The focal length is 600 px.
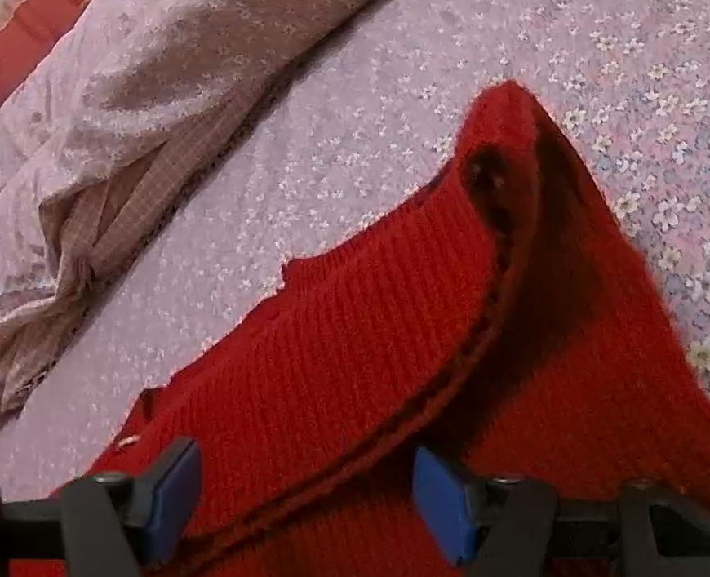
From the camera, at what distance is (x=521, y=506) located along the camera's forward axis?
87 millimetres

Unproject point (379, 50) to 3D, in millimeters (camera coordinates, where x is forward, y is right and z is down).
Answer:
(487, 23, -201)

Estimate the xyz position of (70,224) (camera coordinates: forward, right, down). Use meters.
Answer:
(0.623, -0.315, -0.074)

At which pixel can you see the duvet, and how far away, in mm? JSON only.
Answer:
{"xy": [173, 46], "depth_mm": 563}

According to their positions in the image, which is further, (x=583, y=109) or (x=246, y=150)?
(x=246, y=150)

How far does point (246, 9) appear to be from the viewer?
54.6cm

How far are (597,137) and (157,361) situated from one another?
1.186 ft

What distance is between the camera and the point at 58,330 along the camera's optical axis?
0.69 m

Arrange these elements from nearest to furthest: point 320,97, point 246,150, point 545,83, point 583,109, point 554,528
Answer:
point 554,528 < point 583,109 < point 545,83 < point 320,97 < point 246,150

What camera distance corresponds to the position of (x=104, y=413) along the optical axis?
47.9 cm

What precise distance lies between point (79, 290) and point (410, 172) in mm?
503

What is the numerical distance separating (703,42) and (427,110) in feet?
0.62

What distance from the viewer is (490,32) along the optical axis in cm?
36.8

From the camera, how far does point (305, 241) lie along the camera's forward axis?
1.271 ft

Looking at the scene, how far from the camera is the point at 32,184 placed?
0.73 m

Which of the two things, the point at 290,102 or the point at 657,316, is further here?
the point at 290,102

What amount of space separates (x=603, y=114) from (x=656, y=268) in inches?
3.56

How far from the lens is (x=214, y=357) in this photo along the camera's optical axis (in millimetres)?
370
